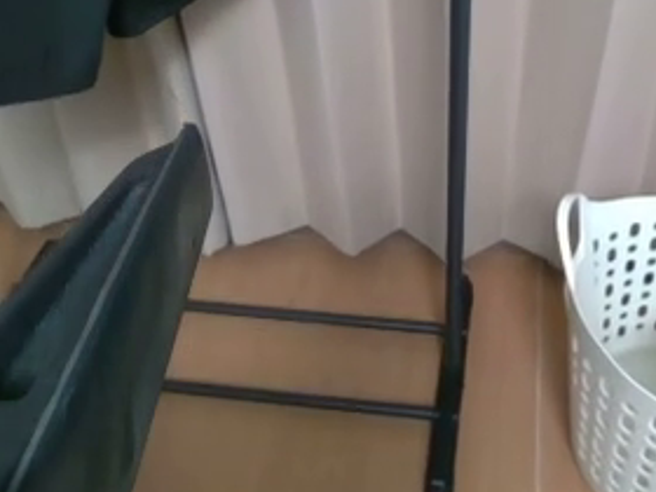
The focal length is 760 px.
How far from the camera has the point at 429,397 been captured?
1.18m

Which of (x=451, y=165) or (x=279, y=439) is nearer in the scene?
(x=451, y=165)

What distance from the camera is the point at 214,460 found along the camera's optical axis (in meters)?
1.14

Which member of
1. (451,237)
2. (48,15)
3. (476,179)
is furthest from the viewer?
(476,179)

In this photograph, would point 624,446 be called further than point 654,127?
No

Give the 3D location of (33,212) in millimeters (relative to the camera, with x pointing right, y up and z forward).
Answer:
(-538, 66, 1474)

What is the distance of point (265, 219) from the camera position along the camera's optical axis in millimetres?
1391

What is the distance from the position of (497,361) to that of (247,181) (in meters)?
0.52

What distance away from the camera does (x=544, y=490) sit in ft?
3.42

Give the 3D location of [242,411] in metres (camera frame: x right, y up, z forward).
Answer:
(-0.125, -0.250, 1.189)

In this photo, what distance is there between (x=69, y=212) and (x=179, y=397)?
1.569 ft

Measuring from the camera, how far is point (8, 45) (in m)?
0.76

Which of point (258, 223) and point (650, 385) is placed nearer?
point (650, 385)

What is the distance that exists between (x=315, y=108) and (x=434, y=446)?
1.784 ft

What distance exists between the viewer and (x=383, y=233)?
138.0 cm

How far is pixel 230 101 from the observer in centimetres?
121.4

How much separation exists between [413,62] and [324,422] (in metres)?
0.56

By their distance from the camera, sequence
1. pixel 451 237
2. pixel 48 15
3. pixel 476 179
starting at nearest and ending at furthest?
pixel 48 15 → pixel 451 237 → pixel 476 179

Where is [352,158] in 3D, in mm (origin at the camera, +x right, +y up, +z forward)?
(44, 146, 1244)

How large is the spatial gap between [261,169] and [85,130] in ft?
0.95

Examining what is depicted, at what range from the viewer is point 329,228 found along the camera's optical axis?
1.37 metres

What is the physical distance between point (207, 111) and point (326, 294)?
38.1 cm

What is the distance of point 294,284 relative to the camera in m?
1.38
